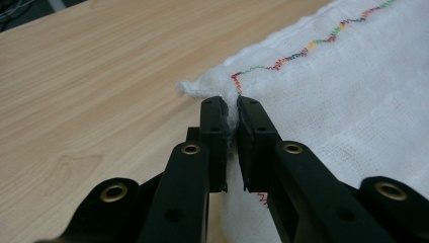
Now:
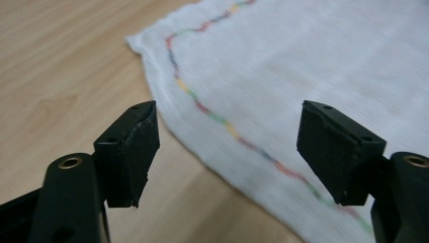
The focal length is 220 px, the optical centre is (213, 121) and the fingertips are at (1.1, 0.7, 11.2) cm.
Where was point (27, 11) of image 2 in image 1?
[63, 49]
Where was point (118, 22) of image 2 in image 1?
[157, 71]
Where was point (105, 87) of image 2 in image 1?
[135, 148]
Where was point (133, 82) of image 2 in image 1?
[167, 145]
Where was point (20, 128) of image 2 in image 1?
[34, 188]
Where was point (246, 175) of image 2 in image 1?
out of view
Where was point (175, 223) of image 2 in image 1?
out of view
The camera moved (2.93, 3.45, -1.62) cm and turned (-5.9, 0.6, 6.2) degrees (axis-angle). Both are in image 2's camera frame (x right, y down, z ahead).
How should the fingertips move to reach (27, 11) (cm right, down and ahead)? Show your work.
Match in image 1: (63, 49)
Lens distortion: small
With the camera's turn undone = (63, 49) rotated by (5.9, -0.6, -6.2) degrees = (46, 40)
Parallax in y = 40 - 11 = 29 px
Pixels from centre = 40 - 121 = -81 px
Depth = (focal length × move down - pixels from centre × move ahead) / parallax = (220 × 3.45 - (-81) × (-1.62)) / 29 = (759 - 131.22) / 29 = 627.78 / 29 = 21.6 cm
Right of the camera ≈ -18.4 cm
Down from the camera ≈ -10.8 cm
From the fingertips = (right, down, depth) - fingertips = (-18.4, -10.8, 21.6) - (1.1, 0.7, 11.2) = (-19.5, -11.5, 10.4) cm
If I closed now, would that point be between the fingertips? no
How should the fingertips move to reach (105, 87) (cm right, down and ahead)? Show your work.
Match in image 1: (135, 148)
Lens distortion: small
With the camera's turn undone = (135, 148) rotated by (5.9, -0.6, -6.2) degrees = (135, 134)
Parallax in y = 134 - 87 = 47 px
Pixels from centre = 134 - 121 = 13 px
Depth = (focal length × move down - pixels from centre × move ahead) / parallax = (220 × 3.45 - 13 × (-1.62)) / 47 = (759 - (-21.06)) / 47 = 780.06 / 47 = 16.6 cm
Right of the camera = (x - centre x) × depth / focal length = (105 - 213) × 16.6 / 220 = -8.1 cm
Down from the camera = (y - centre y) × depth / focal length = (87 - 121) × 16.6 / 220 = -2.6 cm
From the fingertips = (right, down, depth) - fingertips = (-8.1, -2.6, 16.6) - (1.1, 0.7, 11.2) = (-9.2, -3.3, 5.4) cm
If I closed now, would that point be between the fingertips? no
